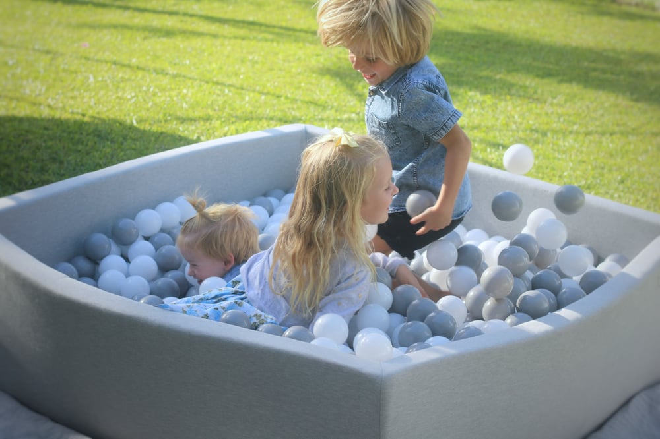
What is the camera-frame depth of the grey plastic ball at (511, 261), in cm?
246.7
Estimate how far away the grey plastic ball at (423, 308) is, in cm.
230.9
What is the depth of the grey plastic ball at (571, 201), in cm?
255.9
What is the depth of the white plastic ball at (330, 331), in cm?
205.5
